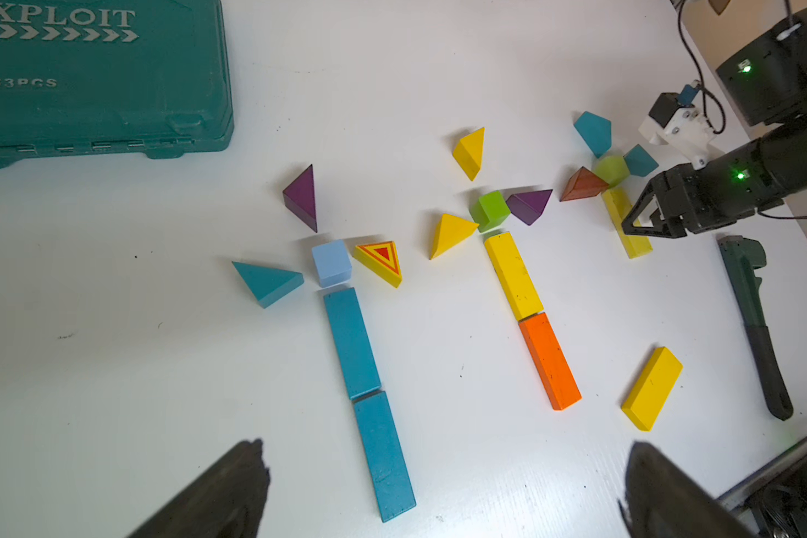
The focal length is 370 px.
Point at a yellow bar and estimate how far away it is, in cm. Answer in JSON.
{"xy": [510, 268], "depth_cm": 40.3}
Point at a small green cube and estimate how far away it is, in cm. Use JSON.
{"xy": [488, 213], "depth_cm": 40.1}
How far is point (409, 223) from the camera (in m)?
0.401
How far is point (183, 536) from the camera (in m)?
0.067
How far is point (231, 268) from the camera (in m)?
0.336
